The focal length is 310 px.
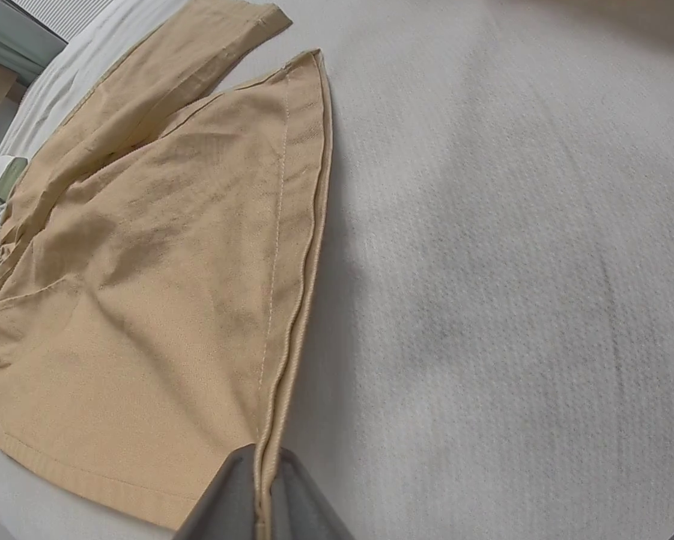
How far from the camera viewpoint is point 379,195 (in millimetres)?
132

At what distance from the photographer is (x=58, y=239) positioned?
0.593ft

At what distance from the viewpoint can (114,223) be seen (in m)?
0.163

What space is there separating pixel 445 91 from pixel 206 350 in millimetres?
162

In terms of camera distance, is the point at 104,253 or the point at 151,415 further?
the point at 104,253

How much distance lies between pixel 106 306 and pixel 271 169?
131mm

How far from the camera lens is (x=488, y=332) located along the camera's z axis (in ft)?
0.342

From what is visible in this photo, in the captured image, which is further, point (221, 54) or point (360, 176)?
point (221, 54)

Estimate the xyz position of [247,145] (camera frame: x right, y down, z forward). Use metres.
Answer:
(-0.046, -0.068, 0.157)

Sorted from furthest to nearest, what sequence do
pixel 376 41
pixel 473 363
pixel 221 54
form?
pixel 221 54, pixel 376 41, pixel 473 363

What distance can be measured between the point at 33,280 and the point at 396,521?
32.3 cm

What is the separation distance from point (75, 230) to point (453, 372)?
249 millimetres

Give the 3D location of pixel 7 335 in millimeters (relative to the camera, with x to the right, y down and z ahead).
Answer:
(-319, 63, 192)

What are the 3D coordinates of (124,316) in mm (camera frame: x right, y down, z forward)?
(-118, 26, 146)

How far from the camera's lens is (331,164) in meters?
0.137

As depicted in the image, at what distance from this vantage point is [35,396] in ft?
0.505

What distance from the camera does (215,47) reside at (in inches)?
8.43

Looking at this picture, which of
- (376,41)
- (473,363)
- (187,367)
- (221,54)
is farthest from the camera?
(221,54)

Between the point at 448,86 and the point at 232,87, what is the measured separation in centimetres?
14.5

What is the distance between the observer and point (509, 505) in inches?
3.32

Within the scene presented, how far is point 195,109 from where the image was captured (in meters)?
0.186

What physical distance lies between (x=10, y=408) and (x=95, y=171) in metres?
0.227
